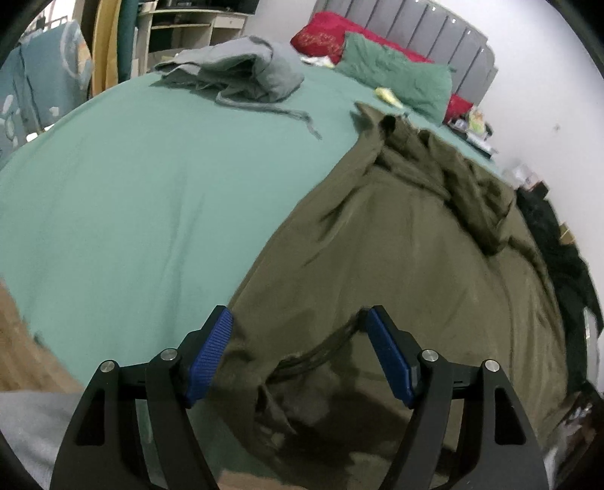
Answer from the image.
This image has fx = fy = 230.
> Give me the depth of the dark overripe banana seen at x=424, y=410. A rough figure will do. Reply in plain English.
There isn't a dark overripe banana in this view.
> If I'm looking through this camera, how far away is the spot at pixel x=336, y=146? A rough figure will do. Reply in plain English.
It's 0.32 metres away.
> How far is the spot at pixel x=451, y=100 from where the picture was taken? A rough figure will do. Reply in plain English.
About 0.90 metres from the camera.
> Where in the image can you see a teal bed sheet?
x=125, y=211
